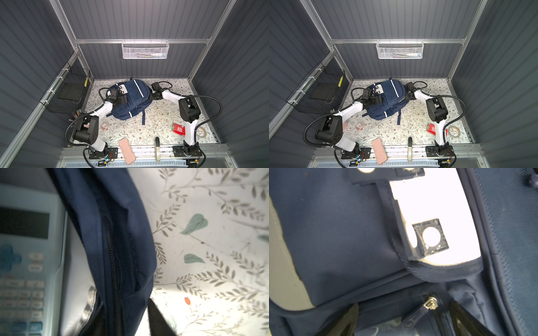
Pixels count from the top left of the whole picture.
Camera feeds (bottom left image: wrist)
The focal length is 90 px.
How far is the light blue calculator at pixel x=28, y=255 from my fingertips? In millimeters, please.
103
